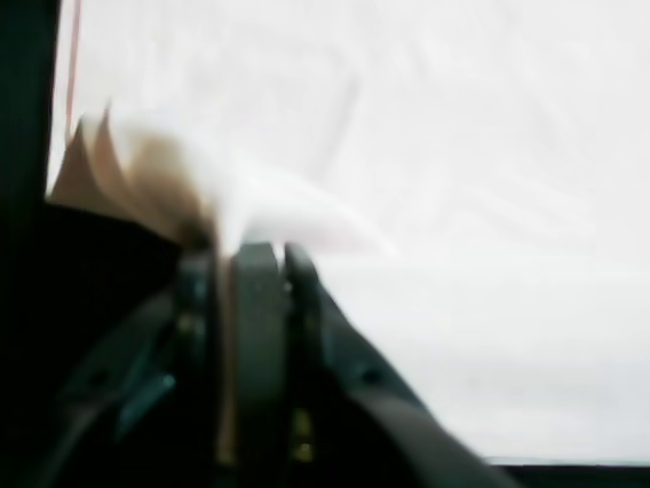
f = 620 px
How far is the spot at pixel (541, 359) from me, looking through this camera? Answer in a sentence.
In this image, the depth of the spot at pixel (541, 359) is roughly 20 centimeters.

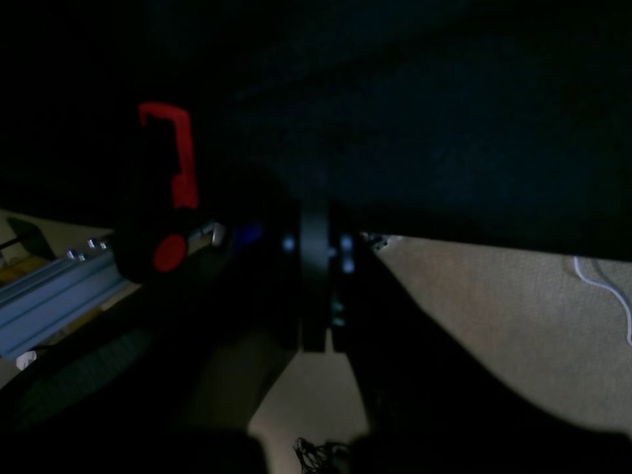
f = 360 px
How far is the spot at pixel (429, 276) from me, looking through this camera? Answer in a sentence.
In this image, the depth of the spot at pixel (429, 276) is roughly 103 centimeters.

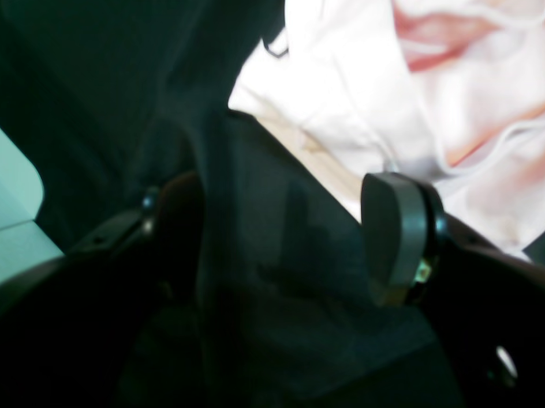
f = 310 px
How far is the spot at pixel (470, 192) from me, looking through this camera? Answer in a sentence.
In this image, the depth of the spot at pixel (470, 192) is roughly 15 centimeters.

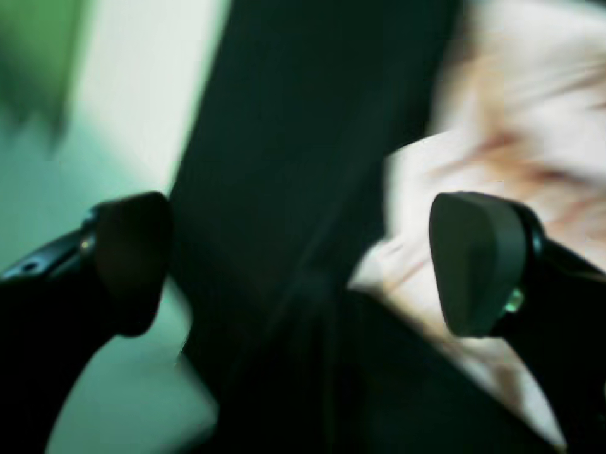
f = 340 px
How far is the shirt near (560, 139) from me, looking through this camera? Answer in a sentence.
In this image, the depth of the shirt near (560, 139) is roughly 18 centimeters.

